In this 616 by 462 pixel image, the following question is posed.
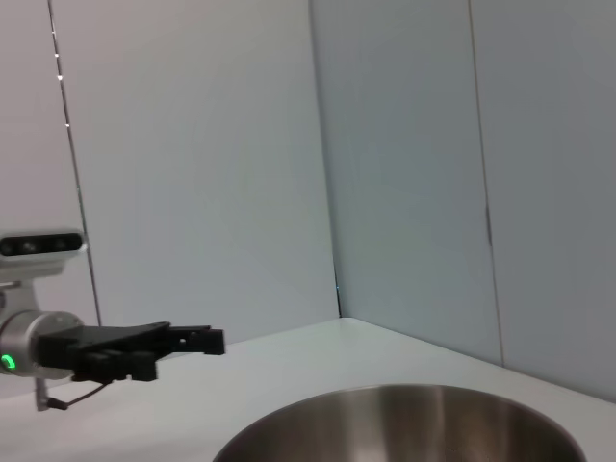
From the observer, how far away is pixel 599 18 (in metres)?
0.538

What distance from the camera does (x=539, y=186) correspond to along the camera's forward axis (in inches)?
24.81

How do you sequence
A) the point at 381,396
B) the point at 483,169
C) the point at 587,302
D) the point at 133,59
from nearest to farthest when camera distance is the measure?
1. the point at 381,396
2. the point at 587,302
3. the point at 483,169
4. the point at 133,59

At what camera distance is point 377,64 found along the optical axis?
850 millimetres

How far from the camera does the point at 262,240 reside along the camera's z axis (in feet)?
3.209

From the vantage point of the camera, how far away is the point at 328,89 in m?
0.975

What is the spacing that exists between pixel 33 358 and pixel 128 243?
0.420m

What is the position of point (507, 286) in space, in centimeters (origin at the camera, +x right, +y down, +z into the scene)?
(22.9, 6.4, 69.6)

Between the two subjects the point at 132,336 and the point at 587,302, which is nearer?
the point at 132,336

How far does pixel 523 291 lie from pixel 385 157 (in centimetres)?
29.5

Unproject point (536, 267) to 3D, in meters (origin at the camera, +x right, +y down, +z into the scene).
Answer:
(0.247, 0.039, 0.653)

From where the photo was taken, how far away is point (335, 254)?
1044mm

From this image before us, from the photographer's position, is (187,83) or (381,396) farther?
(187,83)

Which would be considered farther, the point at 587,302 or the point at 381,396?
the point at 587,302

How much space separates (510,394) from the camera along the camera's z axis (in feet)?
2.119

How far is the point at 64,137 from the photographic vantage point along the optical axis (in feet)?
2.705

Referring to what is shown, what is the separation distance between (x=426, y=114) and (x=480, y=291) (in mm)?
241

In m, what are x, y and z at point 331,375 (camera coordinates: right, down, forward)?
(0.022, 0.187, 0.762)

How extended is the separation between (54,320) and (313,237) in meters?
0.576

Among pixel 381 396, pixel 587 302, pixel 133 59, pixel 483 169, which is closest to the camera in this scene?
pixel 381 396

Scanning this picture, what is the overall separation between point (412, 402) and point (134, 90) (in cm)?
63.8

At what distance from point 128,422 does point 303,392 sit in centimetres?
20.7

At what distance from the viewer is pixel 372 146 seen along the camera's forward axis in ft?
2.931
